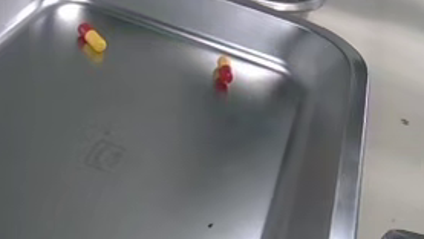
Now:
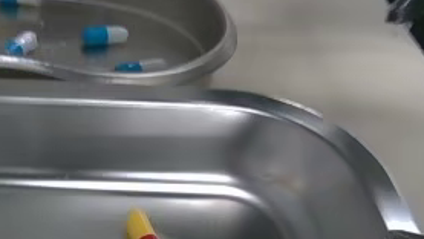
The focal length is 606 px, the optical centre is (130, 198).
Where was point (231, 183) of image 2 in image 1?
[284, 64]
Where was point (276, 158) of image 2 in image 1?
[312, 56]
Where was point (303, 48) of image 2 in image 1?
[370, 29]
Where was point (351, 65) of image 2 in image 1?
[397, 45]
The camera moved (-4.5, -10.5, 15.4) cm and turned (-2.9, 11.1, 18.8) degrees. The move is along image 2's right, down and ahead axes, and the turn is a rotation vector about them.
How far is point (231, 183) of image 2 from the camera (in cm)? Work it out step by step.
Same point in image 1: (284, 64)
Lens distortion: small
Corrected for the turn = (284, 64) rotated by (2.9, -11.1, -18.8) degrees = (111, 12)
Shift in y = 12 − 183 = -171 px
Pixels from centre = 12 − 198 = -186 px
Depth = (focal length × move down − pixels from centre × move ahead) ÷ shift = (606 × (-10.5) − (-186) × 15.4) ÷ (-171) = (-6363 − (-2864.4)) ÷ (-171) = -3498.6 ÷ (-171) = 20.5 cm
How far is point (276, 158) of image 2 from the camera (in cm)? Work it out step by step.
Same point in image 1: (312, 56)
Lens distortion: small
Corrected for the turn = (312, 56) rotated by (2.9, -11.1, -18.8) degrees = (135, -3)
Shift in y = -3 − 158 = -161 px
Pixels from centre = -3 − 198 = -201 px
Depth = (focal length × move down − pixels from centre × move ahead) ÷ shift = (606 × (-10.5) − (-201) × 15.4) ÷ (-161) = (-6363 − (-3095.4)) ÷ (-161) = -3267.6 ÷ (-161) = 20.3 cm
